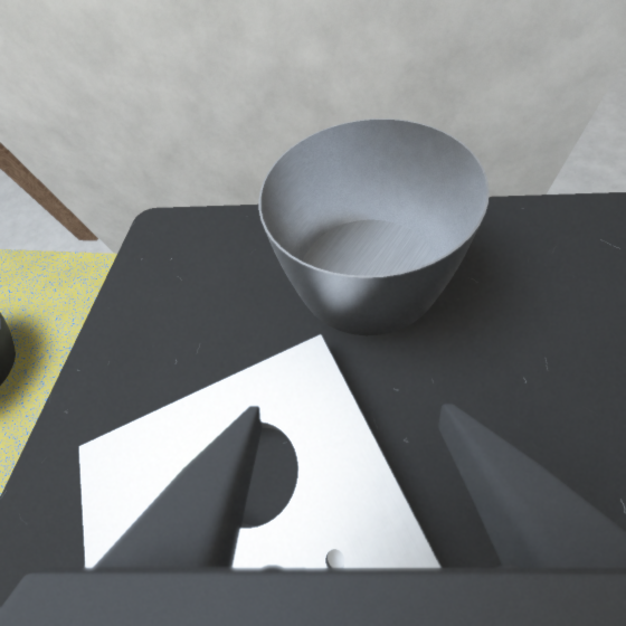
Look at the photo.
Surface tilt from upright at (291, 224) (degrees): 7 degrees
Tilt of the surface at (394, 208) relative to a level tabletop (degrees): 80 degrees
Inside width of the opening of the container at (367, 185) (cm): 12.2 cm
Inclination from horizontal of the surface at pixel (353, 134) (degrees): 89 degrees
